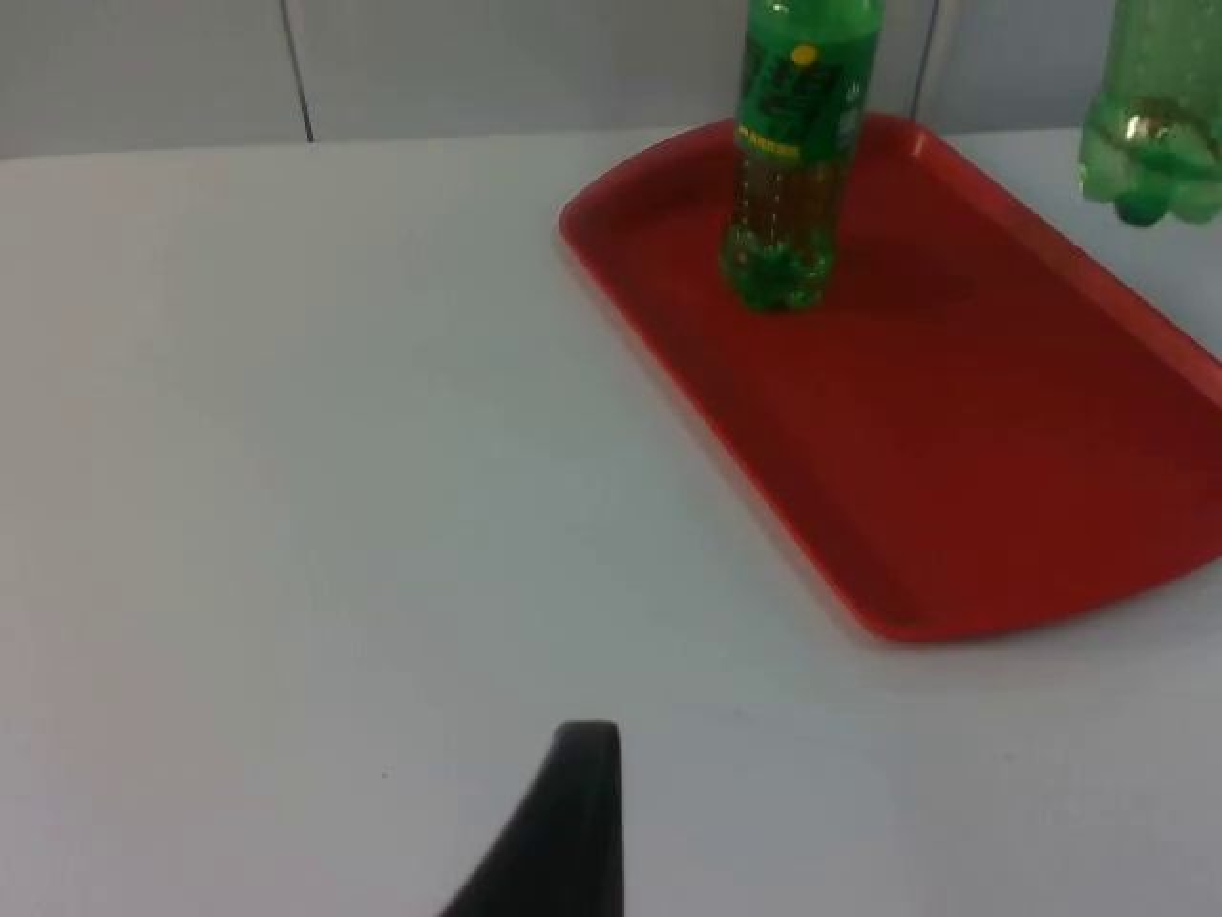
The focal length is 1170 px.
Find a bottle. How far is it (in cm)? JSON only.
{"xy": [808, 62], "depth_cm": 52.4}
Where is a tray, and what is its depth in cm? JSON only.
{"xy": [982, 434], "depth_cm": 57.3}
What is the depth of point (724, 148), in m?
0.696
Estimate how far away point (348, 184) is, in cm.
71.4
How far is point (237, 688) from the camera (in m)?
0.468
